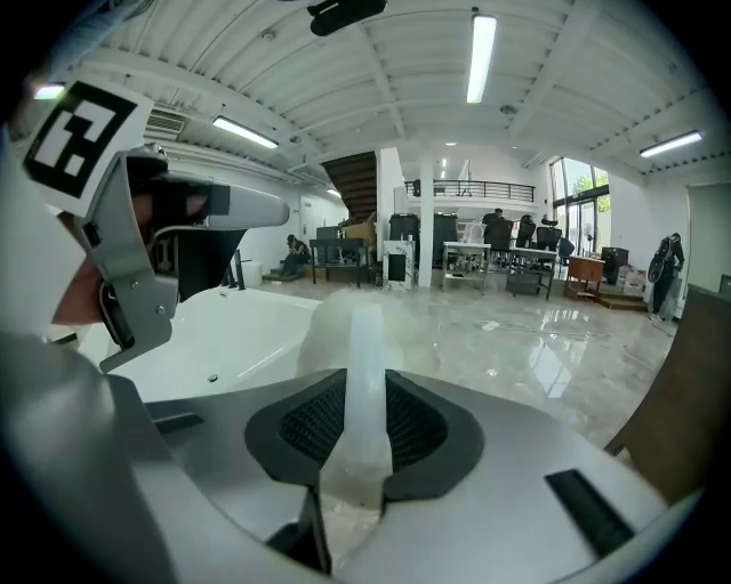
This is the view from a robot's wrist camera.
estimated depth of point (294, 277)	3.6 metres
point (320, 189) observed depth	5.4 metres
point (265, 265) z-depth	4.1 metres
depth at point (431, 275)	2.9 metres
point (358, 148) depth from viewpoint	2.9 metres
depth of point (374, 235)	3.6 metres
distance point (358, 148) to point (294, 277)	3.0 metres
